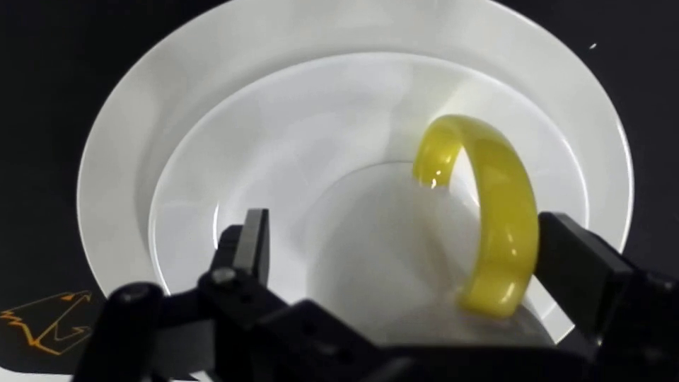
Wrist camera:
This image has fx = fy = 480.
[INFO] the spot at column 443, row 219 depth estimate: 17.3 cm
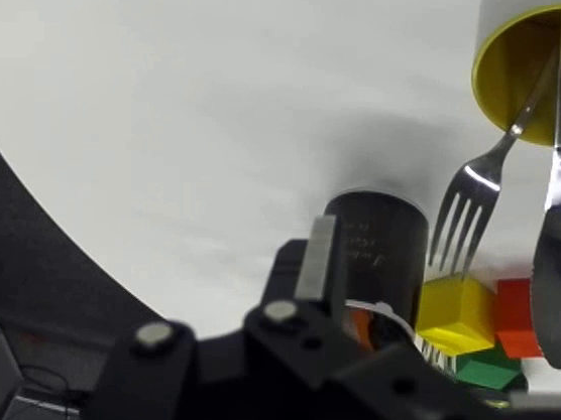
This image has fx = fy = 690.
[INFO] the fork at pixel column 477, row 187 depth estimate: 31.1 cm
